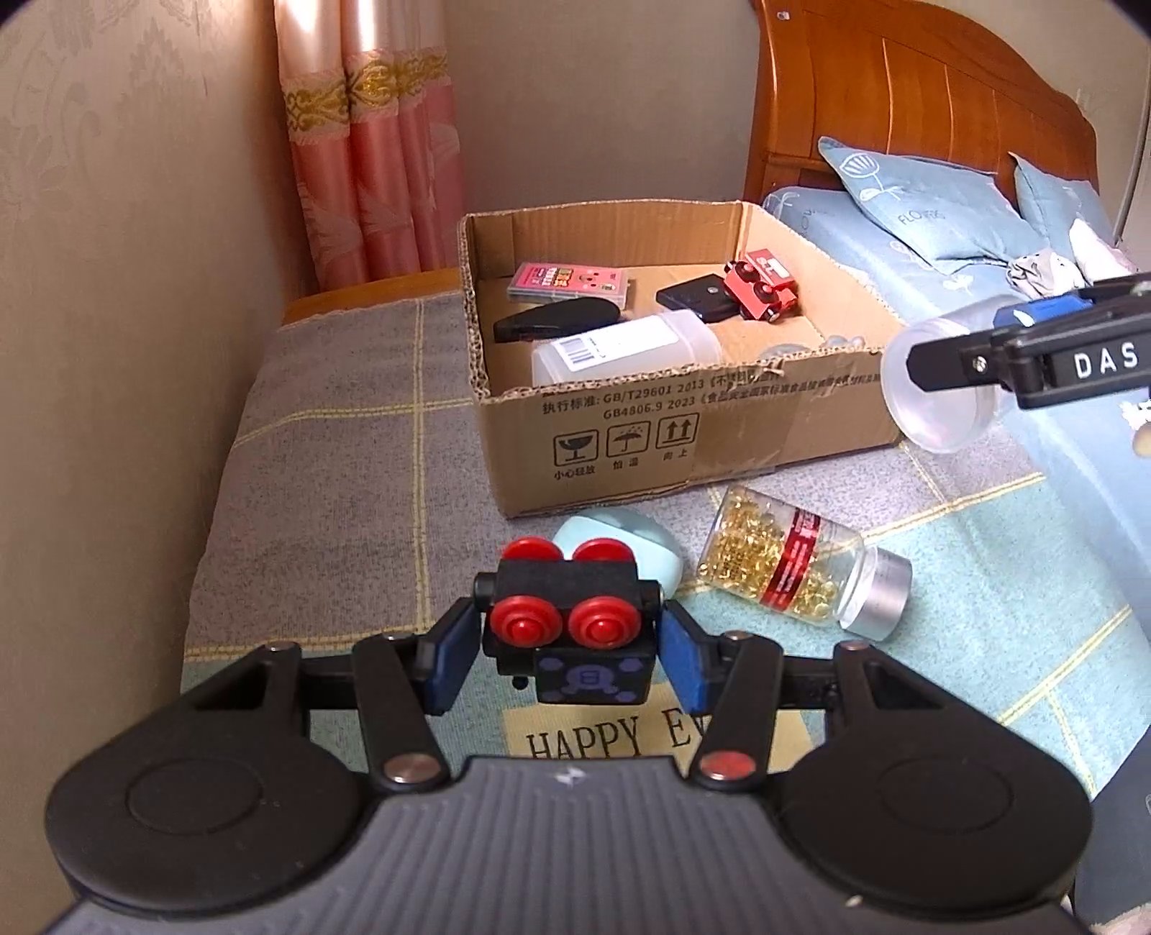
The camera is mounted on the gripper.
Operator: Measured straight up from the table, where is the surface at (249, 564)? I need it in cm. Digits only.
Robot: 0.0
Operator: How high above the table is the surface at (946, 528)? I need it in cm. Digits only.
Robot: 0.0
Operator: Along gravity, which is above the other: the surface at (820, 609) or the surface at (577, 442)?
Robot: surface at (577, 442)
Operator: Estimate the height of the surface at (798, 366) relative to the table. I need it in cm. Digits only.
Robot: 7.5
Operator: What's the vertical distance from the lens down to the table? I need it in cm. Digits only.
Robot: 21.1
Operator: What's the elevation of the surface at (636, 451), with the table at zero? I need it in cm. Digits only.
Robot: 3.5
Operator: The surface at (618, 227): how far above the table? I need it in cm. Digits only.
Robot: 4.6
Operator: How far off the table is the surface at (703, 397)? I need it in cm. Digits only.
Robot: 6.2
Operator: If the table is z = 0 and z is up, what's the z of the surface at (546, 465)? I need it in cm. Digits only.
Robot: 3.6
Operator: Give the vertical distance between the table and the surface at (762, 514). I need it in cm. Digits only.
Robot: 4.2
